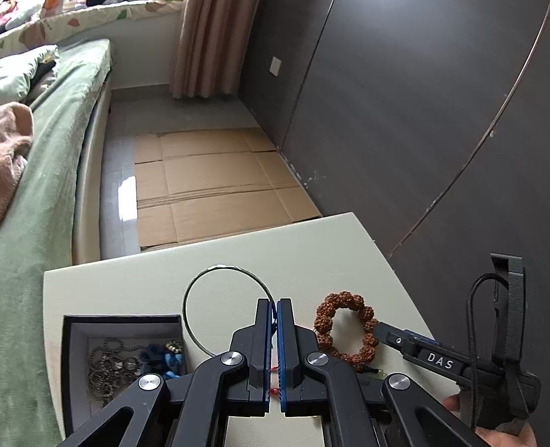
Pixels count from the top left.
* **the point at (x=244, y=193) z distance from camera:** 1.030 m.
* **the point at (x=477, y=152) depth estimate:** 0.464 m.
* **depth of the point at (x=297, y=84):** 1.041 m.
* **proximity winner the point at (x=465, y=83) vs the point at (x=190, y=127):** The point at (x=465, y=83).
* **distance from camera to the point at (x=421, y=71):** 0.542 m.
* **camera range to the point at (x=391, y=340):** 0.209 m.
